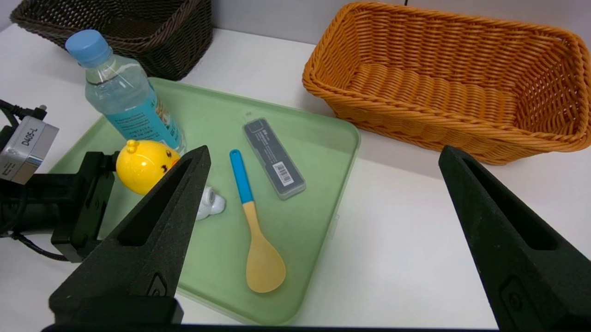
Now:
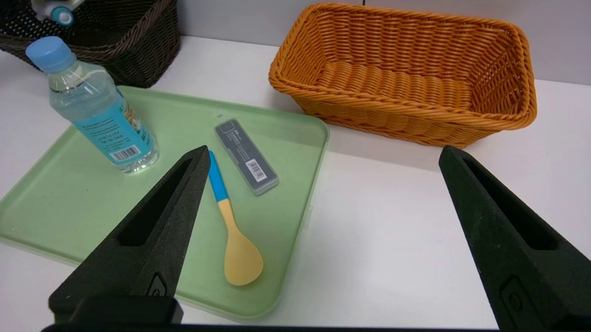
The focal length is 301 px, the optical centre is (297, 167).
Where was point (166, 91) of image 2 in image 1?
[197, 85]
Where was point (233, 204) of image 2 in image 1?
[258, 207]
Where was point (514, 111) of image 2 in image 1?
[569, 131]
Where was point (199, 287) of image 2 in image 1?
[222, 290]
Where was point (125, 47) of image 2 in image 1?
[159, 40]
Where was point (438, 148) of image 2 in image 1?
hidden
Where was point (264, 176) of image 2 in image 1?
[291, 180]
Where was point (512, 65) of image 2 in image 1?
[569, 79]
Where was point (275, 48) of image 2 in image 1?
[310, 46]
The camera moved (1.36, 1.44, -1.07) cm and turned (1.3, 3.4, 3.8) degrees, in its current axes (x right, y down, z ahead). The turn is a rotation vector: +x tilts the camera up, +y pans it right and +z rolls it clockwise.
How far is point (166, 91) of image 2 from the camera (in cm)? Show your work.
Same point in image 1: (197, 85)
Lens distortion: small
With the camera's turn undone = (197, 85) rotated by (-1.3, -3.4, -3.8) degrees = (172, 98)
Parallax in y = 98 - 91 = 7 px, too small to triangulate
Estimated depth ≈ 49.3 cm
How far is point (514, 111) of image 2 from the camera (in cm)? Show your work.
Same point in image 1: (569, 131)
Lens distortion: small
With the camera's turn undone = (569, 131) rotated by (-1.3, -3.4, -3.8) degrees = (535, 123)
Parallax in x = 535 - 514 = 21 px
Pixels from centre = 535 - 297 = 238 px
Depth = (focal length × move right - pixels from centre × move ahead) / parallax = (301 × 1.36 - 238 × (-1.07)) / 21 = (409.36 - (-254.66)) / 21 = 664.02 / 21 = 31.6 cm
